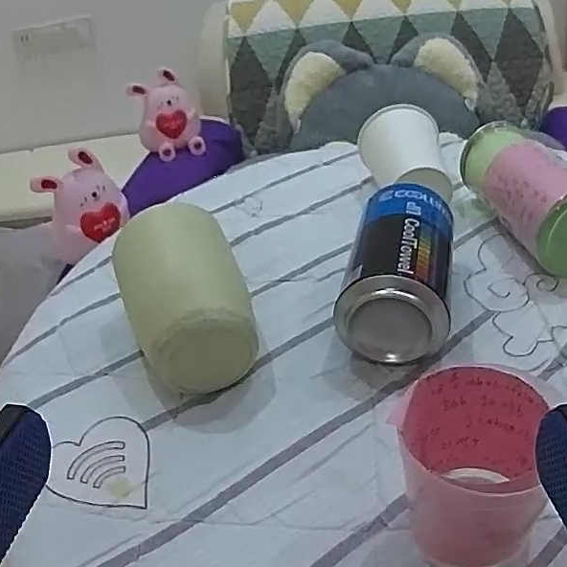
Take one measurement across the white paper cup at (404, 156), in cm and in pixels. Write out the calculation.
Physical size ≈ 6.3 cm
Edges: (366, 167), (441, 147)
Apparent size = √((441 − 366)² + (167 − 147)²) = 78 px
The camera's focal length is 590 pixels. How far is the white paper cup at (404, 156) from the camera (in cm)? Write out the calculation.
Depth = focal length × physical size ÷ apparent size = 590 × 6.3 ÷ 78 = 47.7 cm
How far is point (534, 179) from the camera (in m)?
0.372
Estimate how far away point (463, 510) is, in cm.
18.7
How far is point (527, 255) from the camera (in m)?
0.399
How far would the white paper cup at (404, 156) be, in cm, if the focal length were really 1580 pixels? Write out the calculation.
Depth = focal length × physical size ÷ apparent size = 1580 × 6.3 ÷ 78 = 127.6 cm
